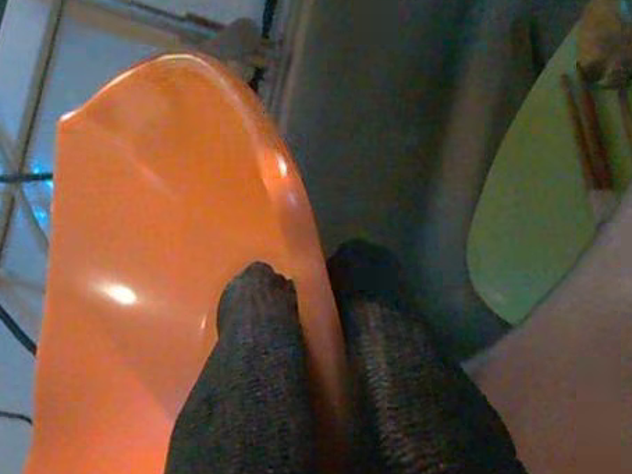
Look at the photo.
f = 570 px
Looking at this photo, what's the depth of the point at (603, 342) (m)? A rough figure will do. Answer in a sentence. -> Relative to the camera, the point at (603, 342) sits at a depth of 0.11 m.
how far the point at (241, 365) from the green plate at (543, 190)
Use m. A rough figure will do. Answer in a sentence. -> As the crow flies, the point at (241, 365) to the green plate at (543, 190) is 0.36 m.
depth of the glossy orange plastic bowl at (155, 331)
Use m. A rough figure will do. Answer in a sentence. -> Along the camera's viewing axis, the glossy orange plastic bowl at (155, 331) is 0.20 m out.
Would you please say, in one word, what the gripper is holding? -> Bowl
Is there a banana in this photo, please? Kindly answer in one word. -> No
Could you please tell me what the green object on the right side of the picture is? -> It looks like a green plate or shallow dish.
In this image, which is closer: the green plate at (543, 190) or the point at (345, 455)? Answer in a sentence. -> Depth-wise, of the green plate at (543, 190) and the point at (345, 455), the nearer is the point at (345, 455).
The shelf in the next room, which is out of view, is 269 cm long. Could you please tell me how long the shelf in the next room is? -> The shelf in the next room is 269 cm long.
